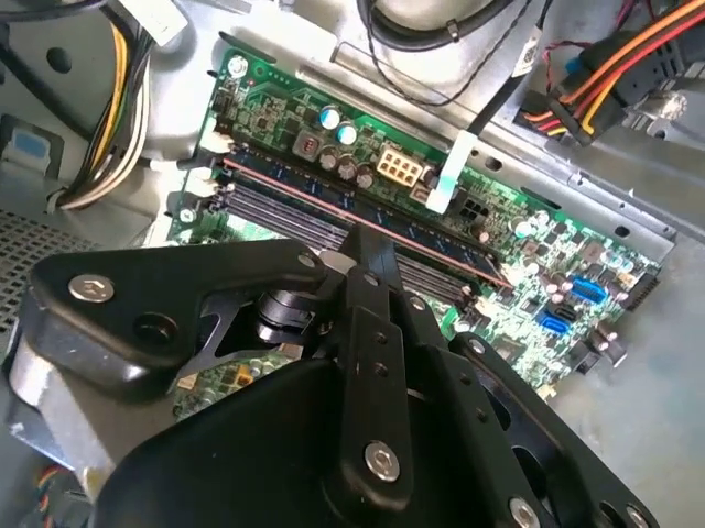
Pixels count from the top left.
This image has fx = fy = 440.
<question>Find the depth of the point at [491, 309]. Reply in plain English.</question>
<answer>The camera is 21.9 cm from the point at [491, 309].</answer>
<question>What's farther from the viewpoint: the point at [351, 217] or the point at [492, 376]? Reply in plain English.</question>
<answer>The point at [351, 217] is further.</answer>
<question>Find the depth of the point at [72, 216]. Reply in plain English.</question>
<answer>The depth is 18.9 cm.</answer>
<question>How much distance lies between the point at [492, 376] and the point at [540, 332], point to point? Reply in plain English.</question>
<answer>The distance is about 16.2 cm.</answer>
